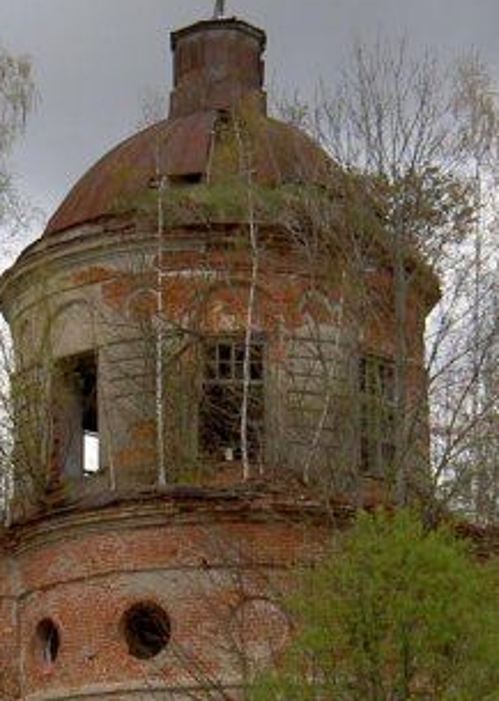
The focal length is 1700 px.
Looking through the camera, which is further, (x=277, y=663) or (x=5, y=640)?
(x=5, y=640)

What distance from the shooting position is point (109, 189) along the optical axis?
21840mm

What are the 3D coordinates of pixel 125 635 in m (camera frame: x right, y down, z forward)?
(-1.30, 3.00, 17.76)

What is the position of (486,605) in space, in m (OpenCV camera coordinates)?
(2.05, 2.21, 14.68)

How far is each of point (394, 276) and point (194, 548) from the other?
13.7ft

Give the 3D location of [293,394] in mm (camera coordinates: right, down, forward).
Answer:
(512, 515, 19999)

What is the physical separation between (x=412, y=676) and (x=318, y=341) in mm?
5895

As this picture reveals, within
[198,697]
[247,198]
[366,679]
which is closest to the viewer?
[366,679]

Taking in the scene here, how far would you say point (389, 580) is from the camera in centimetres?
1447

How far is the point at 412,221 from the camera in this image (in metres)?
19.4

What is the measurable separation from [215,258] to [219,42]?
4.58m

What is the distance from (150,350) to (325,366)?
218 cm

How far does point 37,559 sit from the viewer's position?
1878cm

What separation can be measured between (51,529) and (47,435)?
9.95 ft

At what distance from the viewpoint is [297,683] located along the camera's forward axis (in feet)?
47.5

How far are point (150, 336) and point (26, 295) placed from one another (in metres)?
2.42

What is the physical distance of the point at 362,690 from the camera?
14449 millimetres

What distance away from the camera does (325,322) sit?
66.8 ft

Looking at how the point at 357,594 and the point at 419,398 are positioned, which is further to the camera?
the point at 419,398

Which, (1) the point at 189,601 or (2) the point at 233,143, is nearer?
(1) the point at 189,601

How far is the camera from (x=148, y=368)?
20.4 m

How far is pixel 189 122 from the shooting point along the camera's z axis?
22.7 m

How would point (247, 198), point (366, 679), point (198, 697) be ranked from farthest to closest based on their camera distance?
point (247, 198), point (198, 697), point (366, 679)
